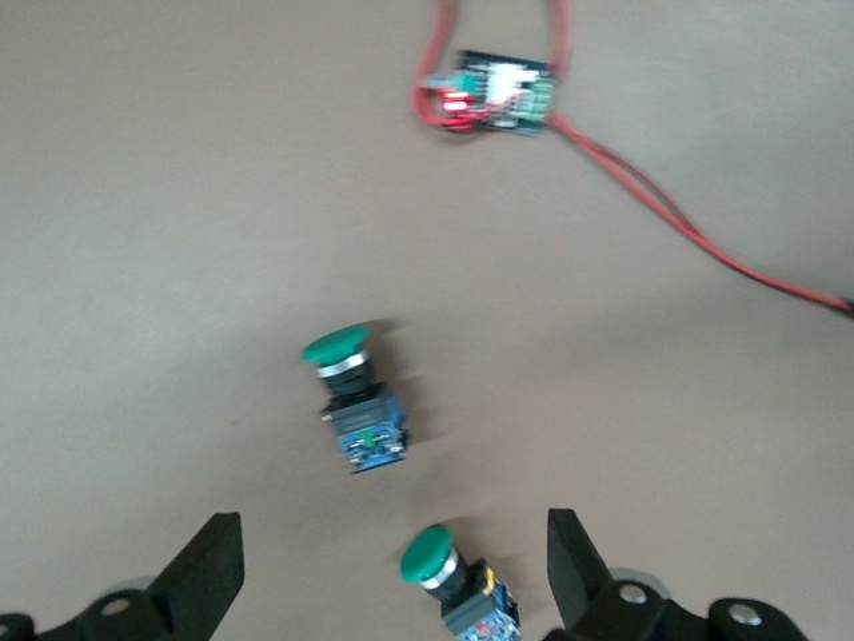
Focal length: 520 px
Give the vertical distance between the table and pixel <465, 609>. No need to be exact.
28 mm
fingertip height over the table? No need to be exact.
147 mm
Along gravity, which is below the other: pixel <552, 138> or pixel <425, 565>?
Pixel <552, 138>
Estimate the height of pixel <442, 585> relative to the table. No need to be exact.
28 mm
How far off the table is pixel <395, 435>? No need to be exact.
26 mm
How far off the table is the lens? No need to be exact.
295 mm
